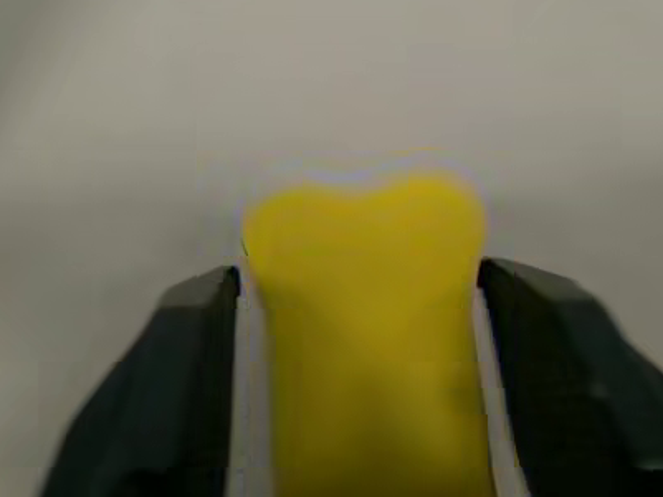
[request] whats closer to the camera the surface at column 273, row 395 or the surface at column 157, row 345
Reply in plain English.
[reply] Between the surface at column 273, row 395 and the surface at column 157, row 345, the lens is nearest to the surface at column 157, row 345.
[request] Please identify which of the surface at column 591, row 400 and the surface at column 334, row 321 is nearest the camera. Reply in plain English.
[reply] From the camera's viewpoint, the closer of the surface at column 591, row 400 and the surface at column 334, row 321 is the surface at column 591, row 400.
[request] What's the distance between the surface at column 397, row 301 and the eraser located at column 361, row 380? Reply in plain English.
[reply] Straight-line distance, the surface at column 397, row 301 to the eraser located at column 361, row 380: 1.4 centimeters.
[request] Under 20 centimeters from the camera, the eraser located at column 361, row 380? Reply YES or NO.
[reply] YES
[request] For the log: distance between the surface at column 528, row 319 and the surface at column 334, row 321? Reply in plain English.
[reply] distance from the surface at column 528, row 319 to the surface at column 334, row 321 is roughly 2.7 centimeters
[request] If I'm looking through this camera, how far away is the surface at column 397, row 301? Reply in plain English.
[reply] The scene depth at the surface at column 397, row 301 is 9.9 centimeters.
